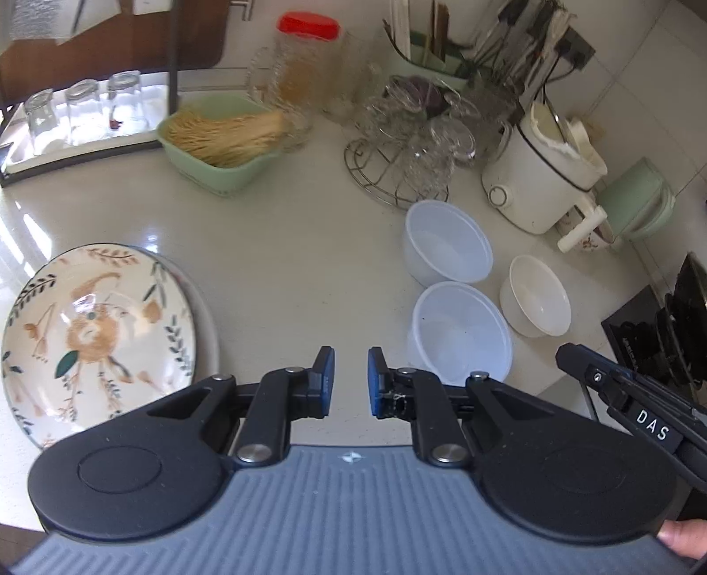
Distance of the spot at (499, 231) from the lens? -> 49.9 cm
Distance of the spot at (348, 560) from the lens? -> 3.5 cm
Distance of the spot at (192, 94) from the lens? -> 45.2 cm
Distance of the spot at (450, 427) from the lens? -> 6.9 cm
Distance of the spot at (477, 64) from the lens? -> 50.3 cm
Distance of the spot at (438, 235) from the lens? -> 42.5 cm
